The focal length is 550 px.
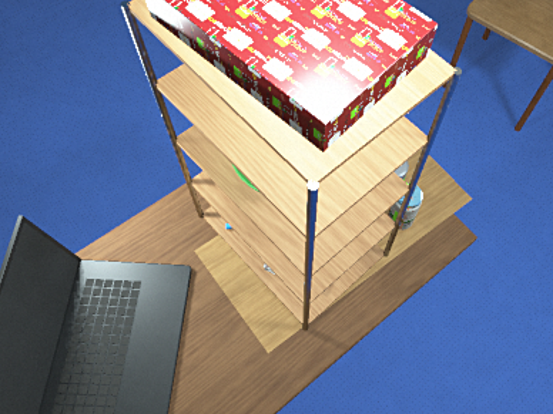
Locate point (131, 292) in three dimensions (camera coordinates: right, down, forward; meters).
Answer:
(-0.293, 0.175, 1.181)

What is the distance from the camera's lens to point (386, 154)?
78.3cm

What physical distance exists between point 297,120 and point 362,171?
20.3cm

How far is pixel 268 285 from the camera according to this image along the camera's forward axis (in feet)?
3.875

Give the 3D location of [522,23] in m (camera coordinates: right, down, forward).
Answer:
(0.939, -0.705, 2.008)

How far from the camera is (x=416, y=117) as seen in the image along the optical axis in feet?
7.814

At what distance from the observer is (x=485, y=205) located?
2.179 meters

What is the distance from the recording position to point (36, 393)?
42.25 inches

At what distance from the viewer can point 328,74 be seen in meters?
0.588

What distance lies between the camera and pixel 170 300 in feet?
3.842

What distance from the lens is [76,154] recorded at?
234.5 centimetres

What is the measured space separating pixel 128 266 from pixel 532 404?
4.785ft

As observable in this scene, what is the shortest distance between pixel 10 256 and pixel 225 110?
0.474 m

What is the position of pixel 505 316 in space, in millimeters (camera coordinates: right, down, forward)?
(848, 409, 1975)

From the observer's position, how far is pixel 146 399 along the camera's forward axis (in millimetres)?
1088
